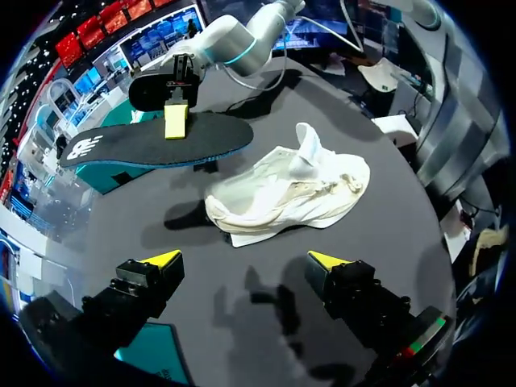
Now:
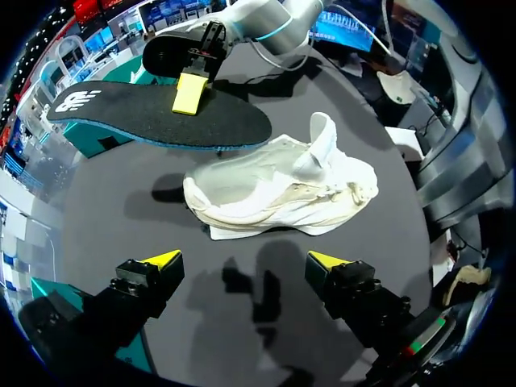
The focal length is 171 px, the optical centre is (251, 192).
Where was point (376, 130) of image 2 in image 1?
[364, 124]
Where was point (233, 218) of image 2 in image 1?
[249, 221]
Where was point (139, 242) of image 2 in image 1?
hidden
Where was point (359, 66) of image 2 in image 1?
[341, 64]
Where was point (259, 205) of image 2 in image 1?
[269, 207]
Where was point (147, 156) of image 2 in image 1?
[162, 185]
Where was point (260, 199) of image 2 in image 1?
[269, 202]
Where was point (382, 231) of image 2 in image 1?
[385, 213]
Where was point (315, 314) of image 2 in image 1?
hidden
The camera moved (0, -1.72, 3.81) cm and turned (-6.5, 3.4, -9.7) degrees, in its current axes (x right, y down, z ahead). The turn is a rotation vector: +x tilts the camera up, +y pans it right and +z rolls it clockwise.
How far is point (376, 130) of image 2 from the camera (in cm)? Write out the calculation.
In image 1: (364, 124)
Lens distortion: too large to triangulate
Estimated depth ~ 33.2 cm
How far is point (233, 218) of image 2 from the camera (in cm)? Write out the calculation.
In image 1: (249, 221)
Lens distortion: small
Without the rotation = (249, 221) rotated by (6.5, -3.4, 9.7) degrees = (236, 200)
Disparity in y = 200 - 218 = -18 px
Pixels from centre = 200 - 192 = 8 px
Depth = (focal length * move down - pixels from centre * move ahead) / disparity = (171 * (-1.72) - 8 * 3.81) / (-18) = (-294.12 - 30.48) / (-18) = -324.6 / (-18) = 18.0 cm
